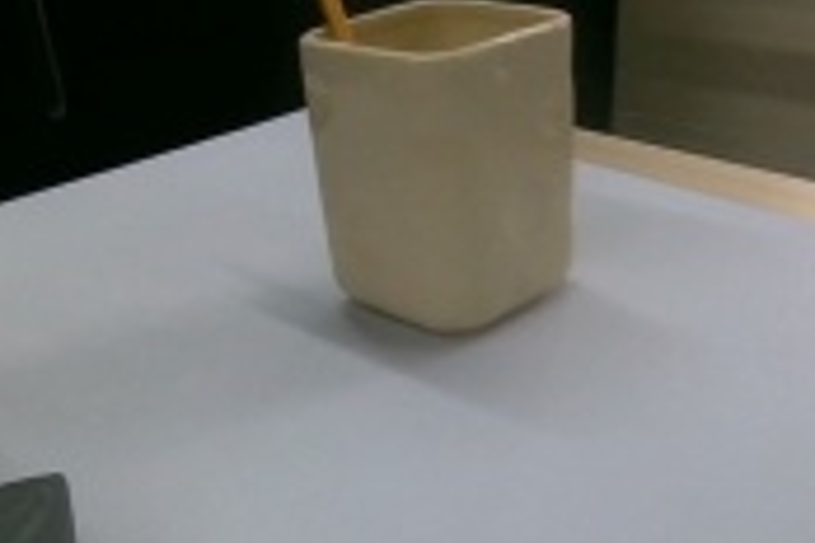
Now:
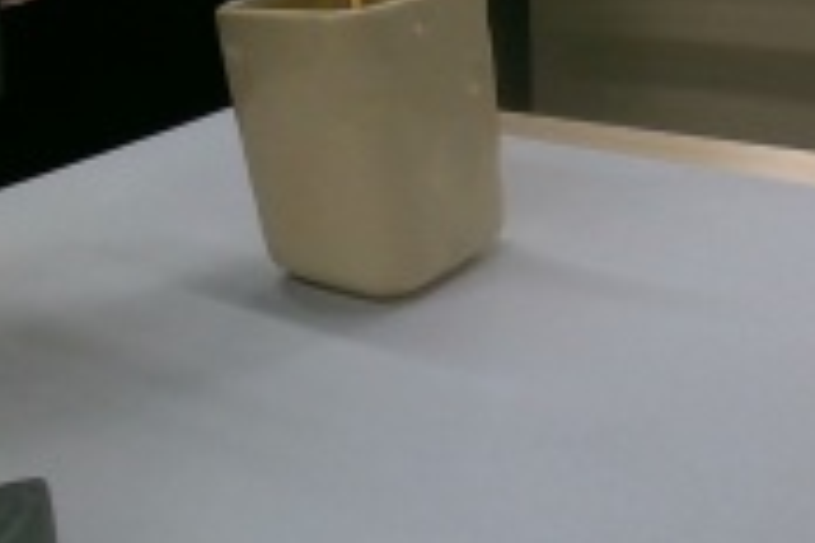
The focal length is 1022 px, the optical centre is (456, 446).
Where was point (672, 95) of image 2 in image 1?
[757, 104]
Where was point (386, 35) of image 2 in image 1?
[469, 78]
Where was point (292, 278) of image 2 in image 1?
[356, 304]
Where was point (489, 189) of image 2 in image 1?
[559, 231]
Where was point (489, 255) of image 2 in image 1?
[556, 294]
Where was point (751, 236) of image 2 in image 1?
out of view
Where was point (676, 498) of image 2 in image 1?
out of view
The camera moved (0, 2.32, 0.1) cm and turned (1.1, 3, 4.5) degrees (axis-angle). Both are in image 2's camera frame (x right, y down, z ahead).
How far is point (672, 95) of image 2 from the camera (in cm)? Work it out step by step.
In image 1: (757, 104)
Lens distortion: small
Without the rotation = (757, 104) rotated by (-1.1, -3, -4.5) degrees = (672, 110)
Parallax in y = 110 - 95 = 15 px
Pixels from centre = 110 - 446 = -336 px
Depth = (focal length · move down - pixels from centre · move ahead) / parallax = (1022 · 2.32 - (-336) · 0.1) / 15 = (2371.04 - (-33.6)) / 15 = 2404.64 / 15 = 160.3 cm
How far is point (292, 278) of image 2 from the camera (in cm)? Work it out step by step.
In image 1: (356, 304)
Lens distortion: small
Without the rotation = (356, 304) rotated by (-1.1, -3, -4.5) degrees = (292, 333)
Parallax in y = 333 - 278 = 55 px
Pixels from centre = 333 - 446 = -113 px
Depth = (focal length · move down - pixels from centre · move ahead) / parallax = (1022 · 2.32 - (-113) · 0.1) / 55 = (2371.04 - (-11.3)) / 55 = 2382.34 / 55 = 43.3 cm
